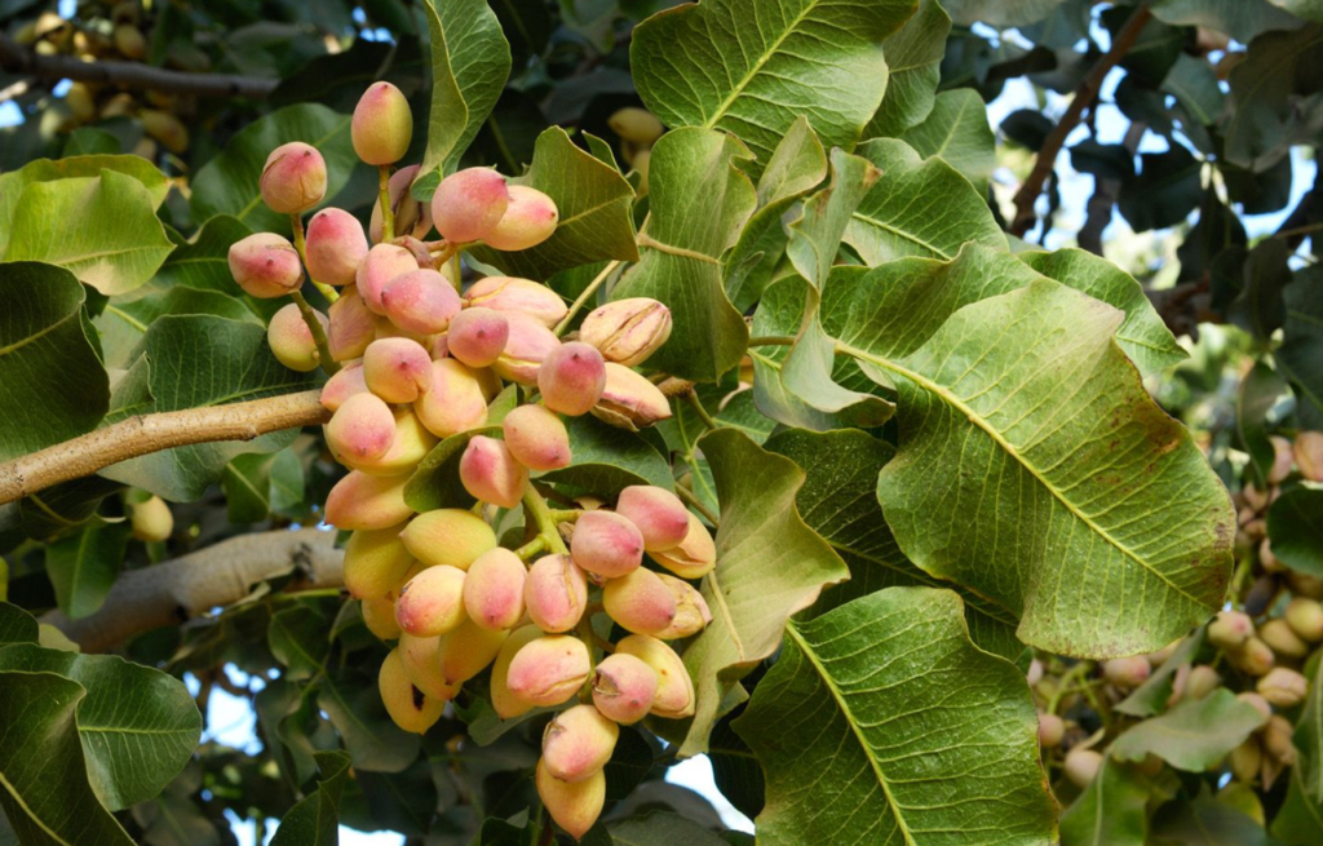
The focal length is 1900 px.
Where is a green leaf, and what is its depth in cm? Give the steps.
Pixel: (1051, 474)
Opposite edges: (828, 288), (1186, 629)
Apparent span = √((1186 − 828)² + (629 − 288)²) = 494 px
True span ≈ 9.8 cm
Depth = focal length × true span / apparent span = 1900 × 9.8 / 494 = 37.7 cm
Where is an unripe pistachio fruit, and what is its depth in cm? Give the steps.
Pixel: (517, 297)
Opposite edges: (469, 288), (567, 309)
Apparent span = √((567 − 469)² + (309 − 288)²) = 100 px
True span ≈ 2.0 cm
Depth = focal length × true span / apparent span = 1900 × 2.0 / 100 = 38.0 cm
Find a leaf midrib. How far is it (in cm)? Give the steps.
Pixel: (1013, 455)
Opposite edges: (841, 346), (1202, 603)
Apparent span = √((1202 − 841)² + (603 − 346)²) = 443 px
True span ≈ 9.0 cm
Depth = focal length × true span / apparent span = 1900 × 9.0 / 443 = 38.6 cm
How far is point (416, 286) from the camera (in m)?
0.365
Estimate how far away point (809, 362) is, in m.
0.376
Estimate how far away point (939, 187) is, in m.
0.440
